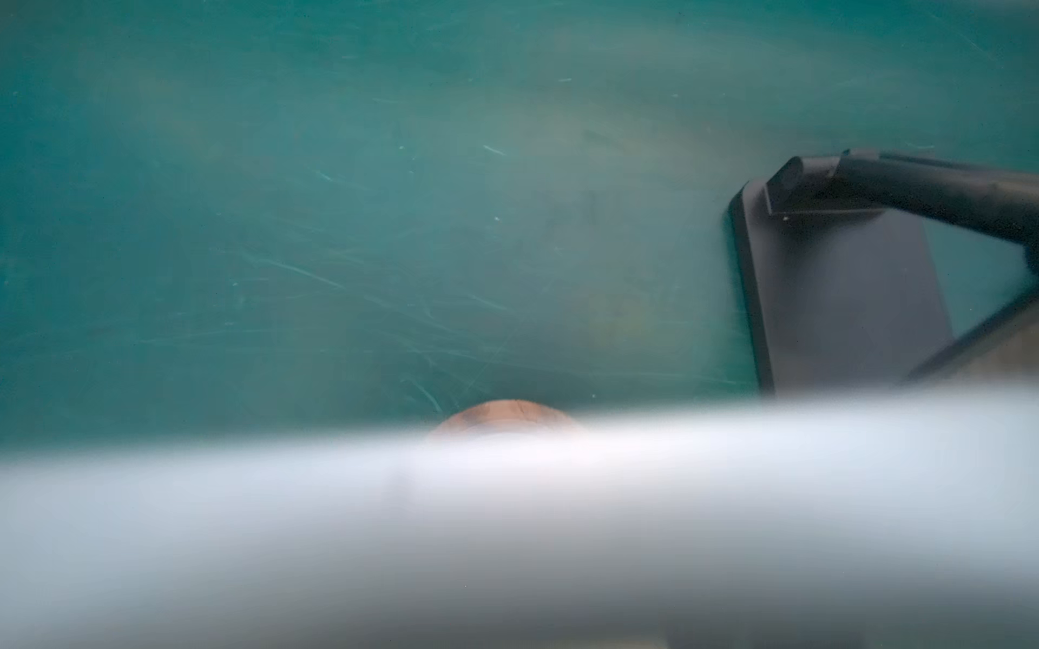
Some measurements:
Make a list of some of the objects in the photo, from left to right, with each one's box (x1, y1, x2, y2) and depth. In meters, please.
- round wooden object: [431, 400, 578, 436]; 0.144 m
- black metal stand: [731, 151, 1039, 394]; 0.149 m

